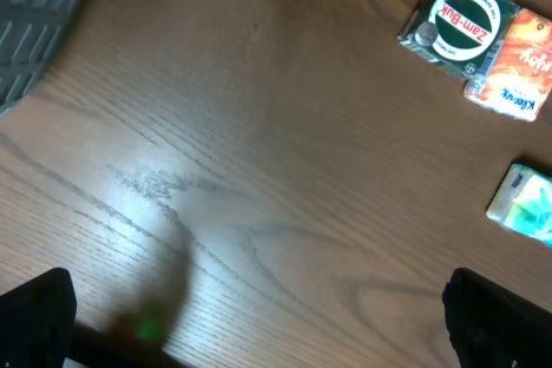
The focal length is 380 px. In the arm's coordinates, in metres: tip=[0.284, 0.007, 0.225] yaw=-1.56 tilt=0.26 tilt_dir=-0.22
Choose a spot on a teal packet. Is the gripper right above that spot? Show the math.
Teal packet: at (540, 208)
Spot straight below the gripper: (238, 139)
Gap right in the picture ≈ 0.252 m
Gap up in the picture ≈ -0.051 m
Picture right, in the arm's axes = (cos(yaw), sin(yaw)) = (cos(-1.56), sin(-1.56)) = (0.011, -1.000)
Picture up, in the arm's axes = (-sin(yaw), cos(yaw)) = (1.000, 0.011)
Move = gap right * picture right + gap up * picture up = 0.252 * (0.011, -1.000) + (-0.051) * (1.000, 0.011) = (-0.048, -0.253) m
Target = tip + move = (0.284, 0.007) + (-0.048, -0.253) = (0.236, -0.246) m
Length of the move = sqrt((-0.048)^2 + (-0.253)^2) = 0.258 m
Lined up (within 0.02 m)? 0.258 >= 0.02, so no
